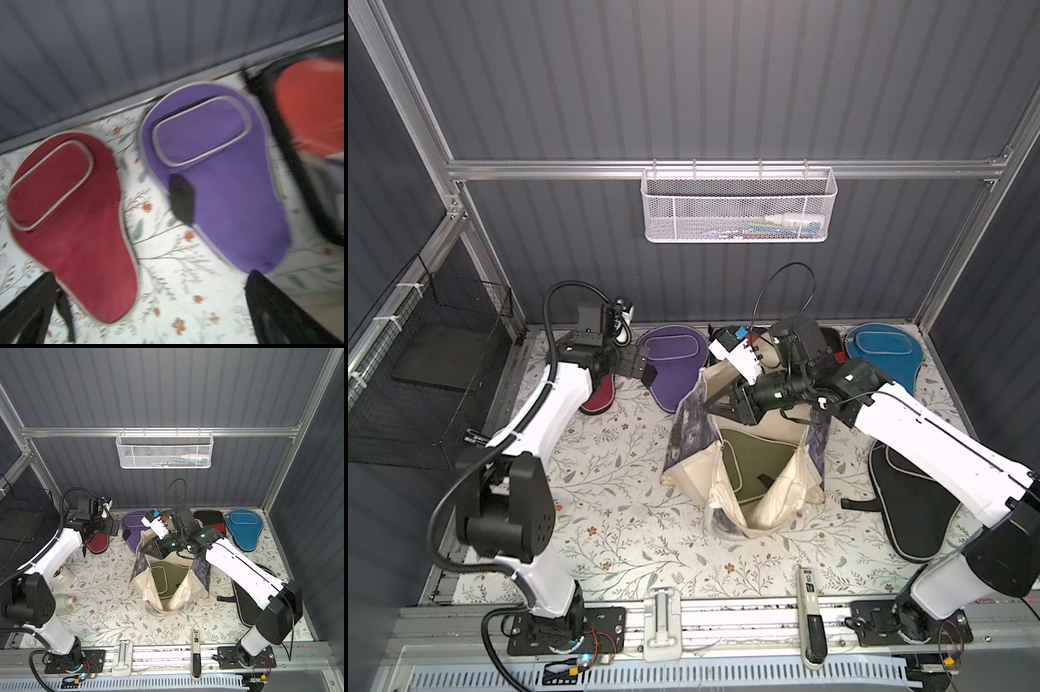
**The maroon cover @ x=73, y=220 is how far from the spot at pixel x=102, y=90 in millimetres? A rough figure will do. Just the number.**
231

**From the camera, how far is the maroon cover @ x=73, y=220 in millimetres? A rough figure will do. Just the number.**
263

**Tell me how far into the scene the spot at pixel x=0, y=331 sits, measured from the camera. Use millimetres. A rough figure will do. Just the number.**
56

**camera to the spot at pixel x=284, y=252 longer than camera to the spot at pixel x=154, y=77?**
nope

